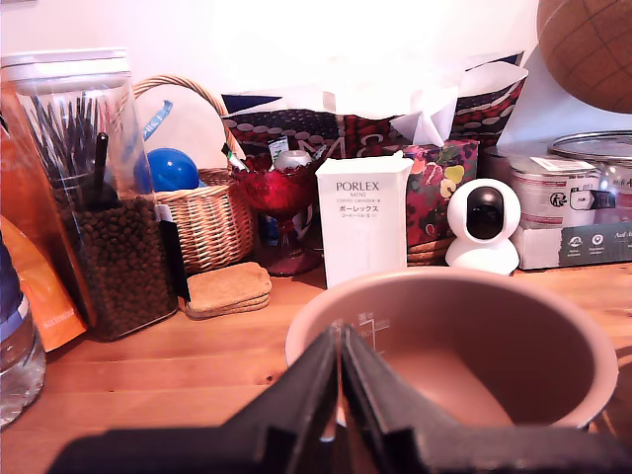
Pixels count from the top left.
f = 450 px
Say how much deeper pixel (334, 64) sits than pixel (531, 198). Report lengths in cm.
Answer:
19.0
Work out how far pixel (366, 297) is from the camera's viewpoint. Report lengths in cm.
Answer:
26.5
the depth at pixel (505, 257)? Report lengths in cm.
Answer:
44.2
